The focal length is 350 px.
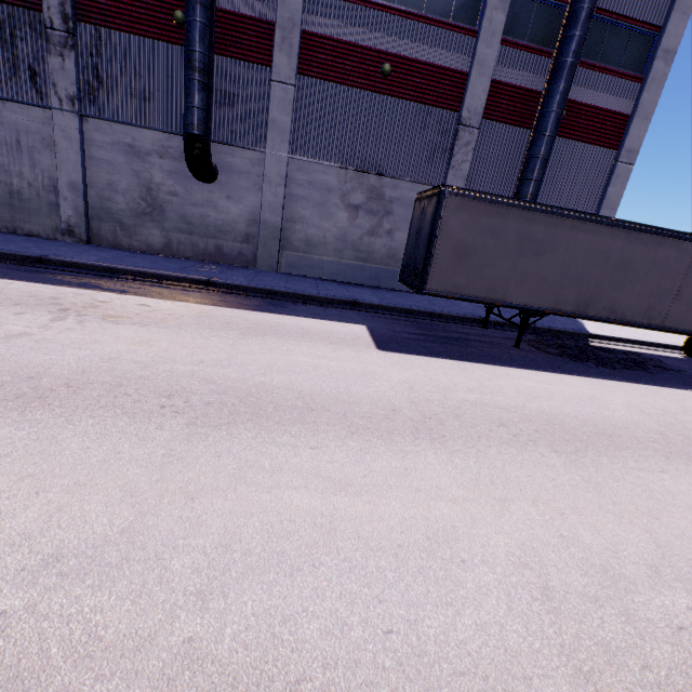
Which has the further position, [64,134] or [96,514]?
[64,134]

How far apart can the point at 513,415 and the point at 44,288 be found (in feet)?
36.1

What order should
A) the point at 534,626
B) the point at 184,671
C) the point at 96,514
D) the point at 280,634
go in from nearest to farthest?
the point at 184,671
the point at 280,634
the point at 534,626
the point at 96,514

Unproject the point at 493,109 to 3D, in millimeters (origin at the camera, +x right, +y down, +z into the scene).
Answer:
(6452, -10328, 15125)

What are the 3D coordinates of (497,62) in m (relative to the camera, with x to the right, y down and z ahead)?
(6.39, -11.95, 14.56)

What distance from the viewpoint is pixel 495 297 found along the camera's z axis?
9922 mm

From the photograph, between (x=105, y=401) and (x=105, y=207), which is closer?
(x=105, y=401)

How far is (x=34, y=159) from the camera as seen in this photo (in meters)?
13.8

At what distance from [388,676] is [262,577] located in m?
1.02

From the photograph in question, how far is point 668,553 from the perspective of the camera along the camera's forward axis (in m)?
3.43

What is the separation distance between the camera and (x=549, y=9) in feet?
46.8

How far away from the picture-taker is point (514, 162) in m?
15.9

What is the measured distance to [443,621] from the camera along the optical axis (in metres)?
2.45

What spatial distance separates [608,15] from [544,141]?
6262mm

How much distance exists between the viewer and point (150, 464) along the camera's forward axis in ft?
11.3

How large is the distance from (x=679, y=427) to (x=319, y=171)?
47.9ft

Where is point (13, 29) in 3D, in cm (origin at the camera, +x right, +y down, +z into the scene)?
(-1200, -1142, 1249)

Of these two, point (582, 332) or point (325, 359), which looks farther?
point (582, 332)

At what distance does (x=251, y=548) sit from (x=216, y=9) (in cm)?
1797

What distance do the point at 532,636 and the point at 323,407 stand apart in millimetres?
3348

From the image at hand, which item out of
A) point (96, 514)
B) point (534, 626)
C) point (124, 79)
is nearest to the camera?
point (534, 626)

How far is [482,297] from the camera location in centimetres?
989

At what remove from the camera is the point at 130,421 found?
4.05 meters
